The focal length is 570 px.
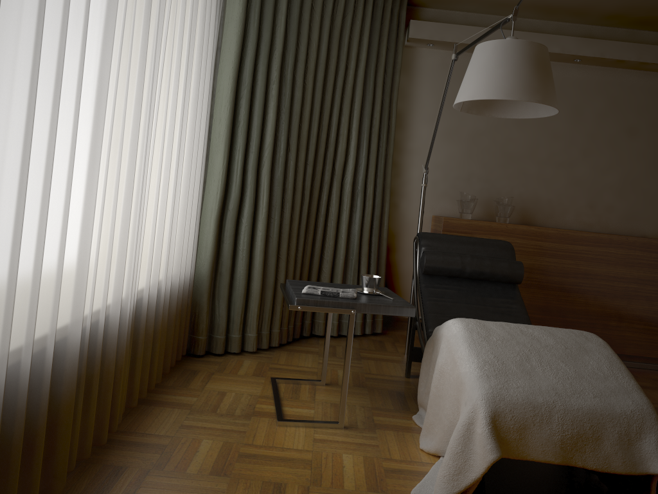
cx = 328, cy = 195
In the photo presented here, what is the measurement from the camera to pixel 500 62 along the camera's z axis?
92.6 inches

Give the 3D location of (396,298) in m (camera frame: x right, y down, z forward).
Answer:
(0.31, 0.47, 2.58)

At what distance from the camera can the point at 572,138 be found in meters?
4.35

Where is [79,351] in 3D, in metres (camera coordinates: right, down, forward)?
(-0.72, 0.45, 1.63)

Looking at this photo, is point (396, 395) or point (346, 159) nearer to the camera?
point (396, 395)

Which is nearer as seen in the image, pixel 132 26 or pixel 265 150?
pixel 132 26

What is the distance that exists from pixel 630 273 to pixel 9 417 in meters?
3.83

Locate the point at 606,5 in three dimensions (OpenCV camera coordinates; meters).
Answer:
(1.92, -1.32, 3.94)

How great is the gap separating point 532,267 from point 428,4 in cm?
207

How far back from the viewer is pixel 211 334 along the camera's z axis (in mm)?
3181

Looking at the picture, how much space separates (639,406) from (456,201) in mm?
2307

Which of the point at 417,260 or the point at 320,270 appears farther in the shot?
the point at 320,270

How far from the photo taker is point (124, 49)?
181cm

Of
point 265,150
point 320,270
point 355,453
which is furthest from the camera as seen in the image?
point 320,270

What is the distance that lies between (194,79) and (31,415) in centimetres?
168

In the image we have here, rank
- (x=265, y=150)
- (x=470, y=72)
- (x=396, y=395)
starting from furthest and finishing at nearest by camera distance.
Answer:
(x=265, y=150) → (x=396, y=395) → (x=470, y=72)

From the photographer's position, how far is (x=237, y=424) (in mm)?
2279

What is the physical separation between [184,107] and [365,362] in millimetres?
1819

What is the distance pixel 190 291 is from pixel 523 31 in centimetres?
296

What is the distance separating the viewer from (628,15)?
4.07 m

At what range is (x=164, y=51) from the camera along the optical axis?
2190mm

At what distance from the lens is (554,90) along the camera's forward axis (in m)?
2.39

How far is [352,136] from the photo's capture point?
386cm
